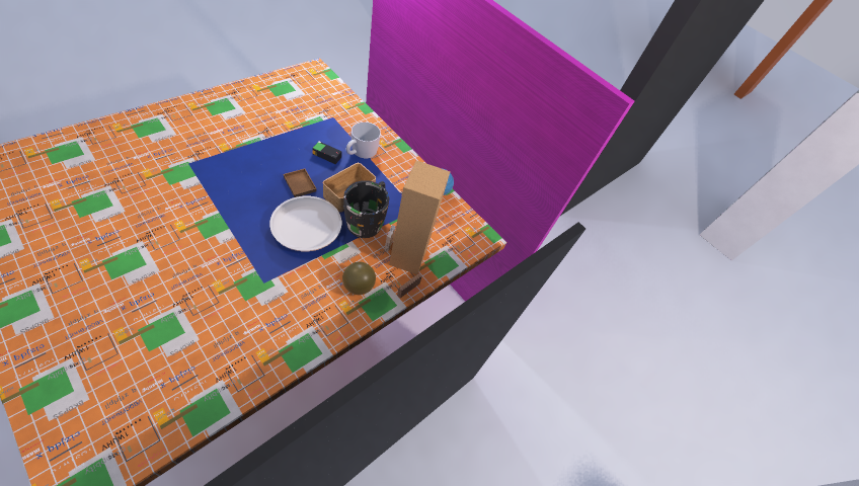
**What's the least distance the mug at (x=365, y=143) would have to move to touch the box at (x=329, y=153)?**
approx. 1.3 cm

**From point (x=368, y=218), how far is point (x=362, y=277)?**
approx. 13.4 cm

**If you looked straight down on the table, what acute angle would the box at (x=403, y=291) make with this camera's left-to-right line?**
approx. 44°

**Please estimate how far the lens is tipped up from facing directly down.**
approx. 37°

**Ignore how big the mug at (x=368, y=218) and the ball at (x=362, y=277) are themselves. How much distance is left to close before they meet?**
approx. 8.5 cm

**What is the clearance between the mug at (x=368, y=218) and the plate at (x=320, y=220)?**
approx. 0.9 cm

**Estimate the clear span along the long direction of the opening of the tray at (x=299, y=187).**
approx. 6.7 cm

